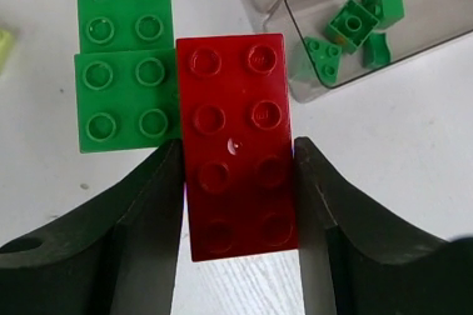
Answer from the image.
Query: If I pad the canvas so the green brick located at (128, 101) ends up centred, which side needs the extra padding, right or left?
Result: Left.
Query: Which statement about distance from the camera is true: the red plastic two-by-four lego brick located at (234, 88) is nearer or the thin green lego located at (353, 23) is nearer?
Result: The red plastic two-by-four lego brick is nearer.
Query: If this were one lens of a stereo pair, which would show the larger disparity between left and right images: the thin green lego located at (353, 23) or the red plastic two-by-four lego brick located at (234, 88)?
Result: The red plastic two-by-four lego brick.
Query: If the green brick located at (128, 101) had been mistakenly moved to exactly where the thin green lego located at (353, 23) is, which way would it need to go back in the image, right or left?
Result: Left.
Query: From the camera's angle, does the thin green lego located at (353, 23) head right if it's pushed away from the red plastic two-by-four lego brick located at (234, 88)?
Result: Yes.
